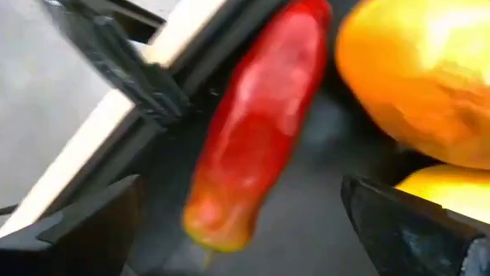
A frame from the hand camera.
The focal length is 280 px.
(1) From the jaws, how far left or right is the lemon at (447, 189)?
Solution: right 7.2 centimetres
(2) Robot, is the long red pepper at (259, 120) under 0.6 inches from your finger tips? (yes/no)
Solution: no
